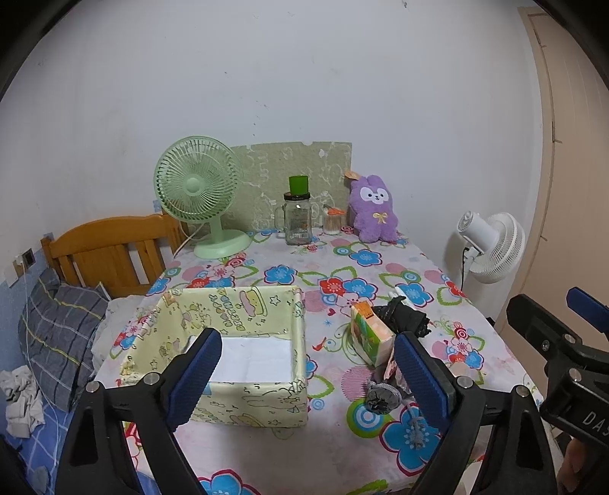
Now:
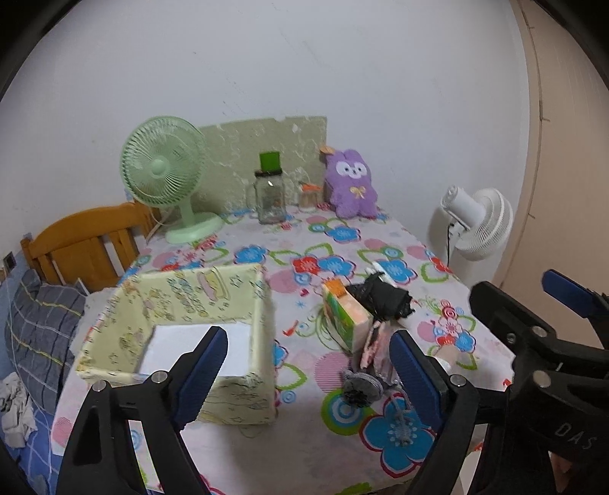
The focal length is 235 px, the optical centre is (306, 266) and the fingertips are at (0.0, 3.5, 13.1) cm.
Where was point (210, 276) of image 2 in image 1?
[250, 295]
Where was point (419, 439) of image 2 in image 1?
[430, 443]
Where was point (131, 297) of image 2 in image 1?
[171, 309]
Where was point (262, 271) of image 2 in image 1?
[299, 292]
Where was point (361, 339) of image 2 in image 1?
[385, 355]
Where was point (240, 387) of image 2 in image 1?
[287, 391]
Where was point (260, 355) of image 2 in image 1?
[302, 366]
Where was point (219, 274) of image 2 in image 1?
[259, 293]
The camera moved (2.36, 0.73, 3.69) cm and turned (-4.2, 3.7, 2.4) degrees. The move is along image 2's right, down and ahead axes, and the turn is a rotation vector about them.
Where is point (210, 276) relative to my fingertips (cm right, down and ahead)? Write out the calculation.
Match in image 1: (250, 295)
Lens distortion: too large to triangulate
Depth by eye ~ 26.7 cm
Right of the camera ~ -11.7 cm
Down from the camera ~ 1.3 cm
Offset = (right, down, depth) - fingertips = (-11.7, 1.3, 26.7) - (0.0, 3.5, 13.1) = (-11.7, -2.2, 13.6) cm
Between the fingers? no
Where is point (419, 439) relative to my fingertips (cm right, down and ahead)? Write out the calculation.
Match in image 1: (430, 443)
Lens distortion: too large to triangulate
Depth by eye ~ 17.1 cm
Right of the camera ~ 11.6 cm
Down from the camera ~ 17.9 cm
Offset = (right, down, depth) - fingertips = (11.6, 17.9, 17.1) - (0.0, 3.5, 13.1) = (11.6, 14.4, 4.0) cm
Between the fingers? no
